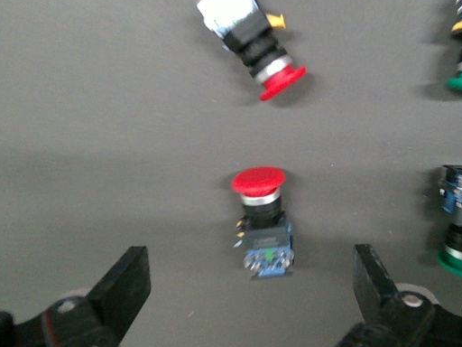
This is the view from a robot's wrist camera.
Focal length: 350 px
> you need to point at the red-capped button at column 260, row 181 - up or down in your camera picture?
up
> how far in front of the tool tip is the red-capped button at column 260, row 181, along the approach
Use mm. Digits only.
88
